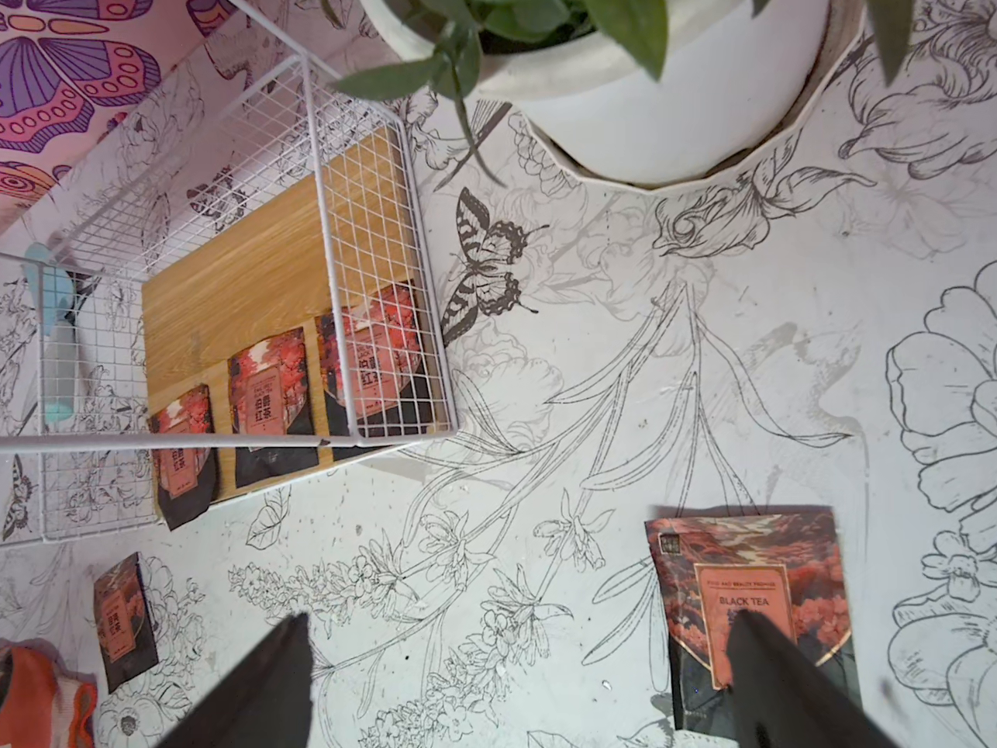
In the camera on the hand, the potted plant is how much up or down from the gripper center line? Up 0.096 m
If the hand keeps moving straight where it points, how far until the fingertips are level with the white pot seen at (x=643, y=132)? 0.143 m
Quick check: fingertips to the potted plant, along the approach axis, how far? 0.040 m
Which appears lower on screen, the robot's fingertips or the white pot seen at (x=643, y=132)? The robot's fingertips
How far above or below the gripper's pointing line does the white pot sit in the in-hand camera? Up 0.069 m
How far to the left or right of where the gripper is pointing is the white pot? Right 0.044 m
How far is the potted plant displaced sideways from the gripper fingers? Right 0.018 m
